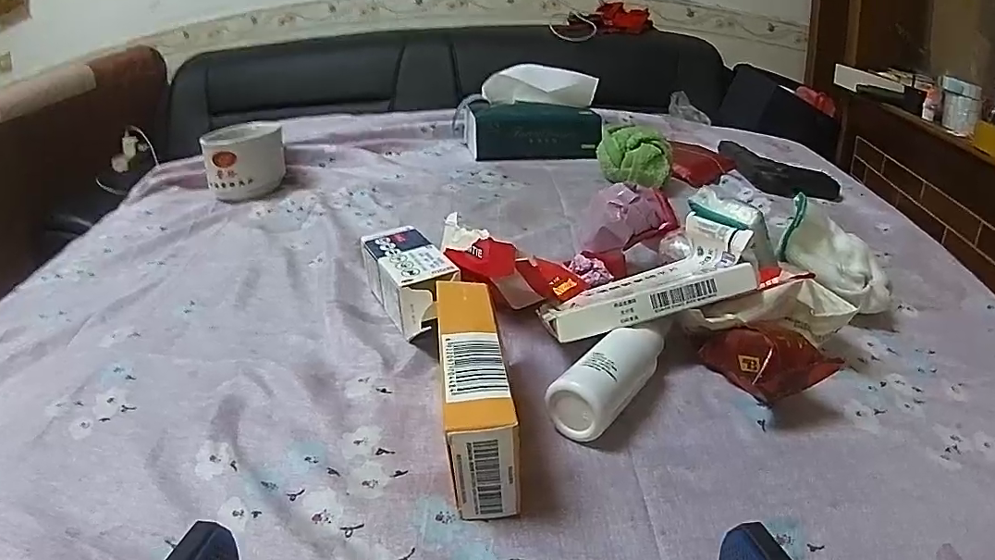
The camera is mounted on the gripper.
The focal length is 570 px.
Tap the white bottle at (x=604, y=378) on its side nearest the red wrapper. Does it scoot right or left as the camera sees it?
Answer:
left
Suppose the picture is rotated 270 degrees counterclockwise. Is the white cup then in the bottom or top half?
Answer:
top
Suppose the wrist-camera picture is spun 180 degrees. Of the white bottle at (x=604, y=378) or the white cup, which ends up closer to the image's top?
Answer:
the white bottle
